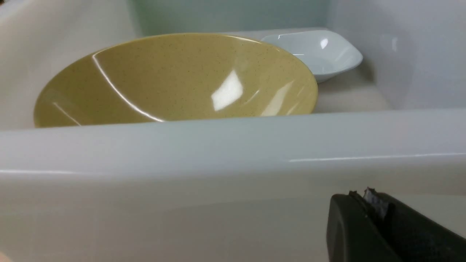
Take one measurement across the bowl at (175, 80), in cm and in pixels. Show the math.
Physical size ≈ 21.9 cm
Edges: (47, 84), (309, 70)
Apparent size = √((309 − 47)² + (84 − 70)²) = 262 px
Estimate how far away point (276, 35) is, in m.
0.49
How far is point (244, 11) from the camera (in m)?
0.57
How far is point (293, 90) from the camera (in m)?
0.30
